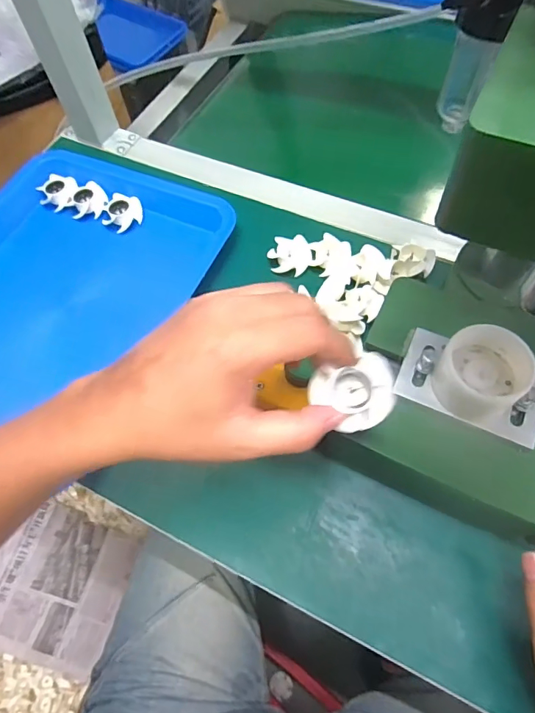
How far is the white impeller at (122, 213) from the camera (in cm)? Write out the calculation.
Edges: (102, 219), (142, 219)
Real size ≈ 4.4 cm
Size in the image = 142 - 102 = 40 px
Focal length ≈ 450 px
Distance from the camera = focal length × real size / size in the image = 450 × 4.4 / 40 = 49.5 cm
